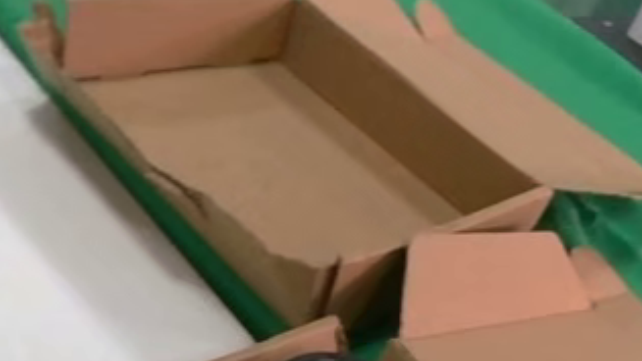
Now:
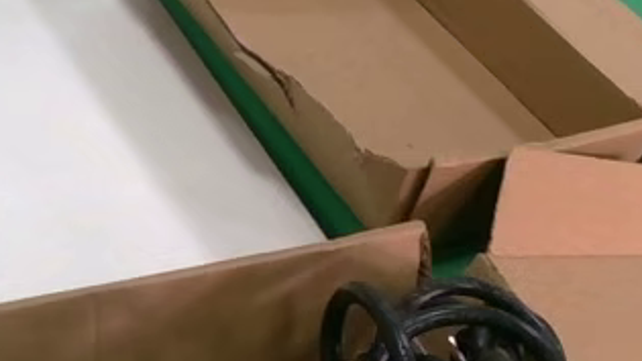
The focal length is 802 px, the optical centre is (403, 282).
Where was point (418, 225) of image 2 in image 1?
[332, 320]
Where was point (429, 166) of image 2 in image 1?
[336, 263]
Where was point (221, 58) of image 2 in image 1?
[133, 173]
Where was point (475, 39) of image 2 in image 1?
[374, 126]
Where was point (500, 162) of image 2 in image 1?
[402, 250]
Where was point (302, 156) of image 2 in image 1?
[220, 260]
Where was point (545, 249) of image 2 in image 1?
[453, 325]
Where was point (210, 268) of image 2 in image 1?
out of view
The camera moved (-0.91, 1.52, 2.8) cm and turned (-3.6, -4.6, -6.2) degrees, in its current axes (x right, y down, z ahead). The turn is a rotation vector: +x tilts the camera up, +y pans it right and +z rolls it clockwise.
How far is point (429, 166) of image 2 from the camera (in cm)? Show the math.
In image 1: (336, 263)
Lens distortion: small
With the camera's turn undone = (336, 263) rotated by (3.6, 4.6, 6.2) degrees = (405, 209)
Shift in y = 209 − 166 = 43 px
Pixels from centre = 209 − 282 = -73 px
Depth = (focal length × move down − pixels from centre × move ahead) ÷ shift = (802 × 1.52 − (-73) × 2.8) ÷ 43 = (1219.04 − (-204.4)) ÷ 43 = 1423.44 ÷ 43 = 33.1 cm
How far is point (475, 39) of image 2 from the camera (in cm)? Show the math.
In image 1: (374, 126)
Lens distortion: small
With the camera's turn undone = (374, 126) rotated by (3.6, 4.6, 6.2) degrees = (458, 74)
Shift in y = 74 − 39 = 35 px
Pixels from centre = 74 − 282 = -208 px
Depth = (focal length × move down − pixels from centre × move ahead) ÷ shift = (802 × 1.52 − (-208) × 2.8) ÷ 35 = (1219.04 − (-582.4)) ÷ 35 = 1801.44 ÷ 35 = 51.5 cm
